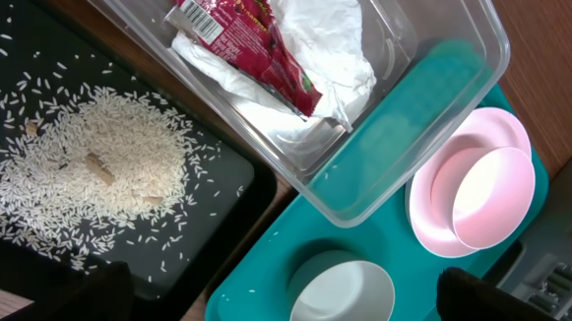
required jaw opening for the pink bowl - 11.9 cm
